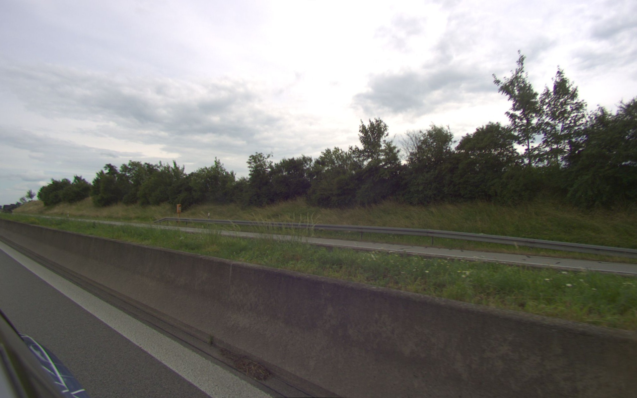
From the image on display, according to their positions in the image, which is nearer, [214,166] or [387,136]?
[387,136]

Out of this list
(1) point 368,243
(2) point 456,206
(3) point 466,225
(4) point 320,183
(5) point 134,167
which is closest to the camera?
(1) point 368,243

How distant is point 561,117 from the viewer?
1771 cm

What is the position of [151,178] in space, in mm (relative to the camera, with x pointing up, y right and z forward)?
(3606, -31322, 63808)

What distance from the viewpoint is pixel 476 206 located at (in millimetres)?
20209

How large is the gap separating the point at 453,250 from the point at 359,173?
1273 centimetres

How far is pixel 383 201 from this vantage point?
2542 centimetres

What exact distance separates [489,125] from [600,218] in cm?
782

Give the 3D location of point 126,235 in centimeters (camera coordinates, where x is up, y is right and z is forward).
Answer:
(-87, -446, 788)

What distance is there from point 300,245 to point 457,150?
42.7 feet

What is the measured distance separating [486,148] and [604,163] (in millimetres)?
5489

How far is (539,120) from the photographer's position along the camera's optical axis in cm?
1833

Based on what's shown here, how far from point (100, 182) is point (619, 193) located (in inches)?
2819

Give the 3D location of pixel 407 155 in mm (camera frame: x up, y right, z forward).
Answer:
(3173, 7242, 25536)

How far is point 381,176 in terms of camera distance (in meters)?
25.4

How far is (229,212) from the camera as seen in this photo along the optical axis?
36116 mm

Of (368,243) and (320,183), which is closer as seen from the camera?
(368,243)

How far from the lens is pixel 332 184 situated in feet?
95.6

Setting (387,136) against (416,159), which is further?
(387,136)

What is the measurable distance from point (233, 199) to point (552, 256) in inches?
1182

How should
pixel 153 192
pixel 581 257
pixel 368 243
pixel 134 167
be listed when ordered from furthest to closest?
1. pixel 134 167
2. pixel 153 192
3. pixel 368 243
4. pixel 581 257

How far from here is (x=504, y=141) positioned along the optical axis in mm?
19923

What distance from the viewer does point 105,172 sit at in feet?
214
